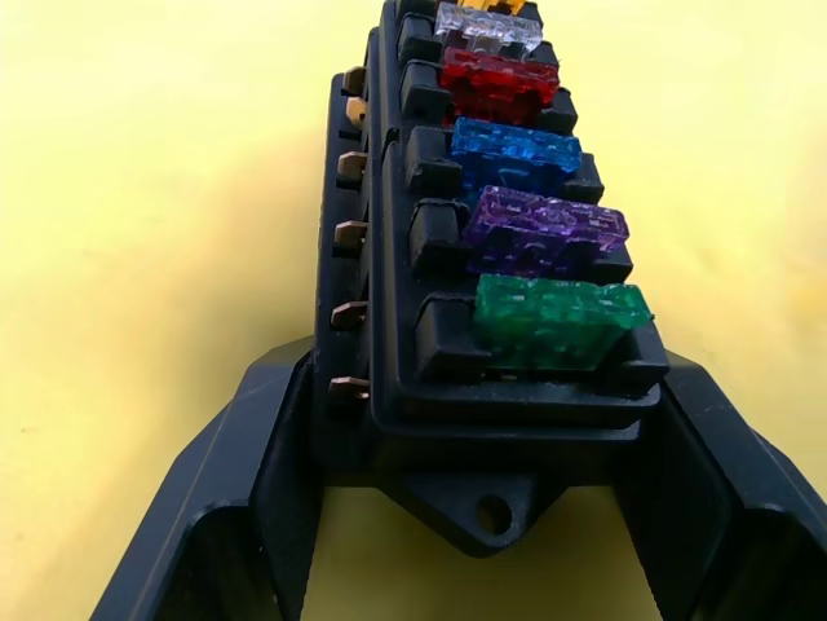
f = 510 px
A list sorted from nearest to farthest from the camera puts the green fuse at <538, 322> before the red fuse at <498, 89>. Is that order correct or wrong?
Correct
Someone ordered these by distance from the lens, farthest first: the red fuse at <498, 89>, then the green fuse at <538, 322>. Is that wrong or correct?
Correct
